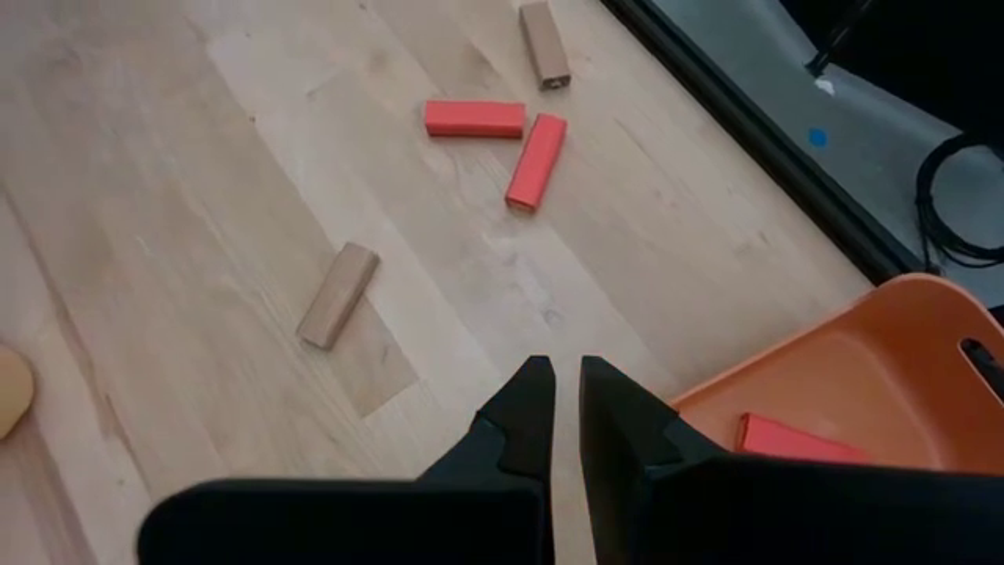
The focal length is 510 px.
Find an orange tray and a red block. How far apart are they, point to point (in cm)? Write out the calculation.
Orange tray: at (879, 361), depth ≈ 33.5 cm
Red block: at (793, 438), depth ≈ 31.6 cm
Gap across the image ≈ 8.2 cm
Depth gap = 33.5 - 31.6 = 1.9 cm
Distance = √(gap across the image² + depth gap²) = √(8.2² + 1.9²) = 8.4 cm
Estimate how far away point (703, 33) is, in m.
1.44
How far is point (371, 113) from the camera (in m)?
0.41
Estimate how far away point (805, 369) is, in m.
0.34
